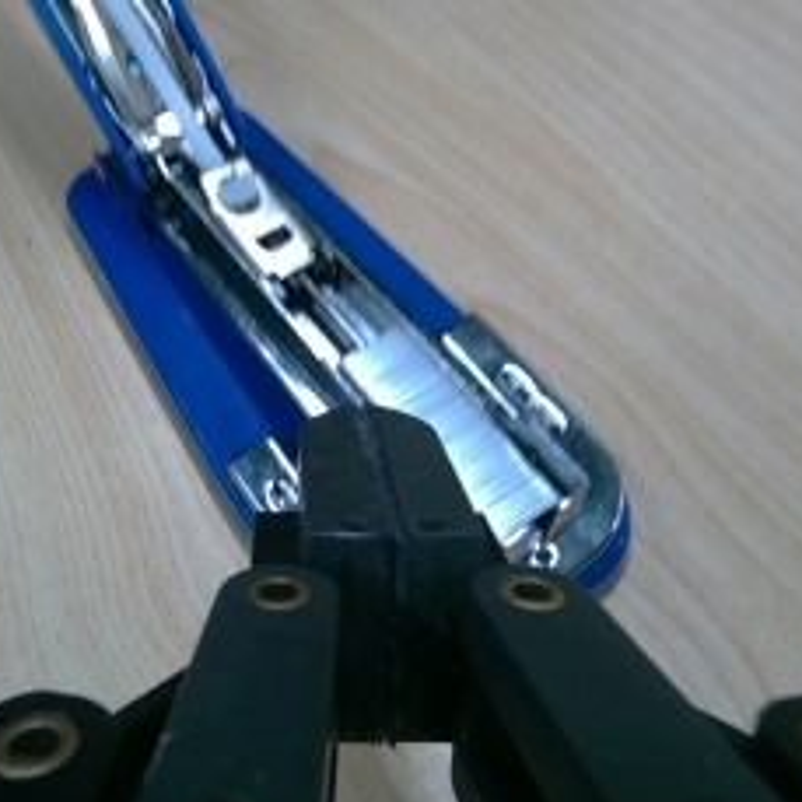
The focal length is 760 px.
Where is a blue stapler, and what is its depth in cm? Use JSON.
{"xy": [288, 323], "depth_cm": 12.6}
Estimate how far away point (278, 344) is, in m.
0.131
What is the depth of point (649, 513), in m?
0.133
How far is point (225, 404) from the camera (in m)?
0.138
